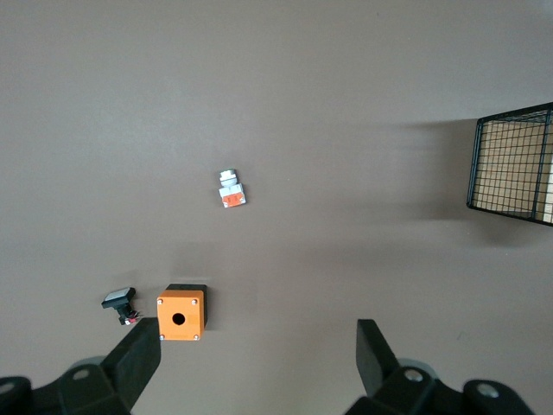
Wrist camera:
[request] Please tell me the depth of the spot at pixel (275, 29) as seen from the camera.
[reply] 55.6 centimeters
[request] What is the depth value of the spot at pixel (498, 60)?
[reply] 56.6 centimeters
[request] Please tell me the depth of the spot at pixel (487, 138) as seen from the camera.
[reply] 56.6 centimeters
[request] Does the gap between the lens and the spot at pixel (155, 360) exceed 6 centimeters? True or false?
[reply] true
